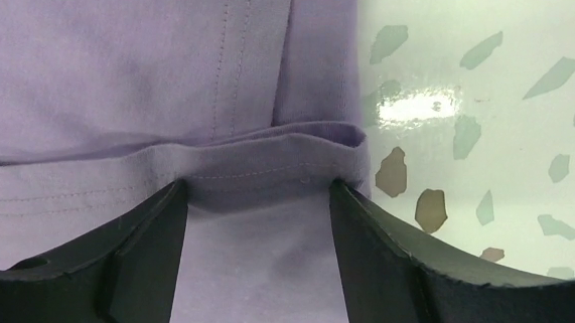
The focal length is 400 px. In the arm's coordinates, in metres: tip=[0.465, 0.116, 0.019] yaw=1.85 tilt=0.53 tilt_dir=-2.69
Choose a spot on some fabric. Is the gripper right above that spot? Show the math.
Fabric: pixel (130, 44)
Going straight down, the gripper lands at: (257, 191)
Gap right in the image ≈ -0.043 m
Gap up in the image ≈ 0.054 m
Image right, in the arm's axes = (cos(yaw), sin(yaw)) = (cos(1.85), sin(1.85)) = (-0.276, 0.961)
Image up, in the arm's axes = (-sin(yaw), cos(yaw)) = (-0.961, -0.276)
Move = gap right * image right + gap up * image up = -0.043 * (-0.276, 0.961) + 0.054 * (-0.961, -0.276) = (-0.040, -0.056) m
New position = tip + move = (0.465, 0.116) + (-0.040, -0.056) = (0.425, 0.060) m
Length of the move = sqrt((-0.040)^2 + (-0.056)^2) = 0.069 m
Lined up (within 0.02 m)? 0.069 >= 0.02, so no
